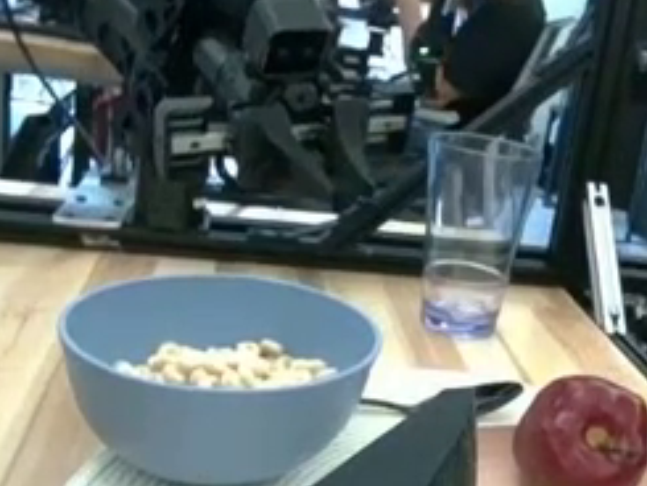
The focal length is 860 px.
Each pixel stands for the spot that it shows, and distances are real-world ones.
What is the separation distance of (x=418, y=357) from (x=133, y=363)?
0.206 m

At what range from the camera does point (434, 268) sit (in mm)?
652

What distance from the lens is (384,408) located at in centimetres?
52.6

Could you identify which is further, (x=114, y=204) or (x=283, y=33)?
(x=114, y=204)

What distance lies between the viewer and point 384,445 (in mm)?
87

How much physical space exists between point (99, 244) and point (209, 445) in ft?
1.274

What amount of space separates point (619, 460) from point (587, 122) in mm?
469

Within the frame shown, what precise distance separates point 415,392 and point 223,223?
305 millimetres

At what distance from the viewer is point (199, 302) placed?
1.762 feet

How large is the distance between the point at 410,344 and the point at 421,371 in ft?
0.156

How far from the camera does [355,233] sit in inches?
31.17

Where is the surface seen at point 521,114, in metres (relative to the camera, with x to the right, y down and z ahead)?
(0.177, -0.116, 0.757)

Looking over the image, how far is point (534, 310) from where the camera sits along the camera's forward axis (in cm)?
73.7

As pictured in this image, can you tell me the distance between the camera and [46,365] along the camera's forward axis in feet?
1.792

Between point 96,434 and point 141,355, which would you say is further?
point 141,355

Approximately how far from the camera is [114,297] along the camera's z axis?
49.5 centimetres

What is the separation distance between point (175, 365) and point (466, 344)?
0.261 metres

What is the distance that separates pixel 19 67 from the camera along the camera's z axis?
6.500 ft

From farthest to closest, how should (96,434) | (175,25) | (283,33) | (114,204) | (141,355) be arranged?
(114,204)
(175,25)
(283,33)
(141,355)
(96,434)

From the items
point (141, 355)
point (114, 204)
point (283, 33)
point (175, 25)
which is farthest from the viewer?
point (114, 204)

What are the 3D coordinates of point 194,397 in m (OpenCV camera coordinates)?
(-0.052, 0.065, 0.381)

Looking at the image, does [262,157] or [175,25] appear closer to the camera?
[262,157]

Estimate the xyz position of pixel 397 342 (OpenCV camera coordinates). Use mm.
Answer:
(55, 73, 635)
